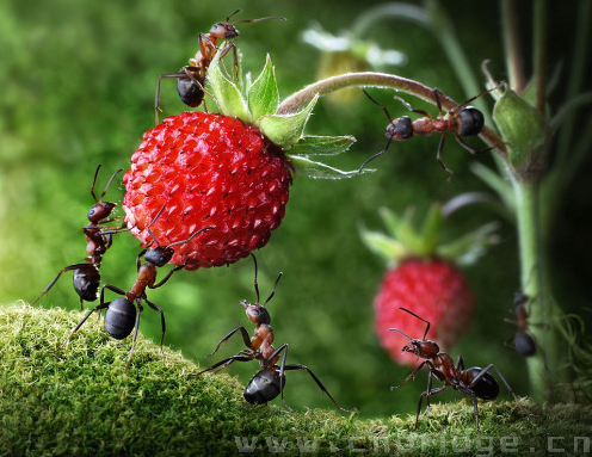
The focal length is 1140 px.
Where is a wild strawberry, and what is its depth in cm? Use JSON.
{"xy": [221, 172], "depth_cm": 8.2}
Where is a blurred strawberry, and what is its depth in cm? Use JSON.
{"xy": [423, 282], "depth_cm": 11.7}
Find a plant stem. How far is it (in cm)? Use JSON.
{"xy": [384, 84], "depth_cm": 8.5}
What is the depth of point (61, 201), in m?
0.13
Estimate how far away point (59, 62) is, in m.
0.14
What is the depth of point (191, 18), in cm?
14.1
